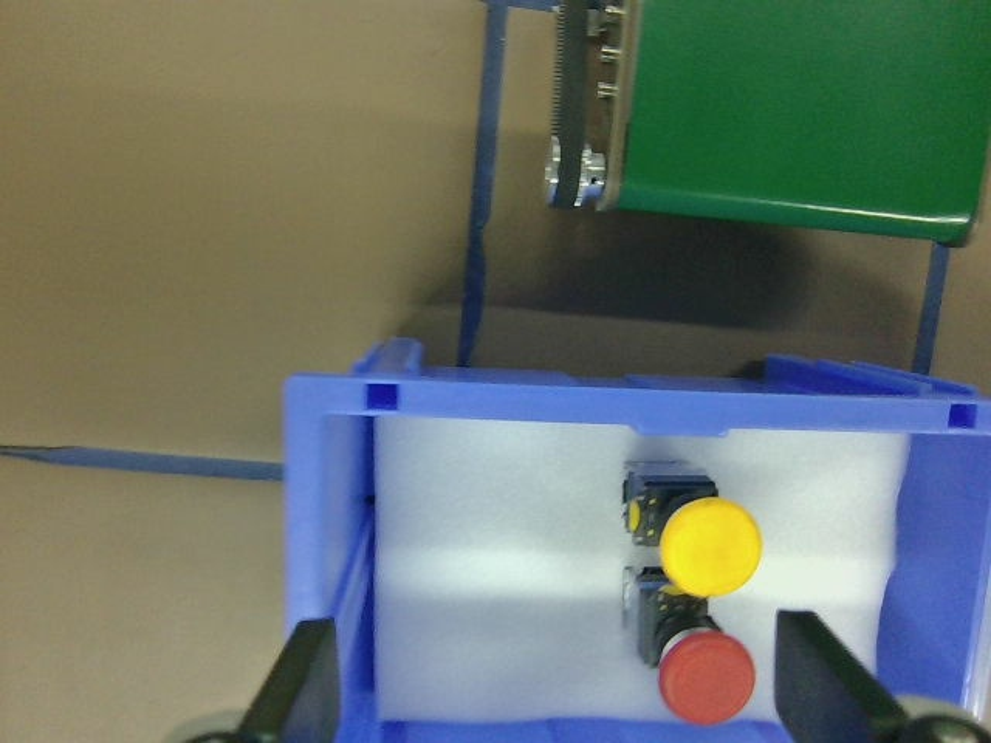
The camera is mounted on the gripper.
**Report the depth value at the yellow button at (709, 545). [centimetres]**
27

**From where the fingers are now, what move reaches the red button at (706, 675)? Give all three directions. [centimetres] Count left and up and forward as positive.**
-7, -7, 11

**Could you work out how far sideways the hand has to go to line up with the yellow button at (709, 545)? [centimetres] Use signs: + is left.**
-7

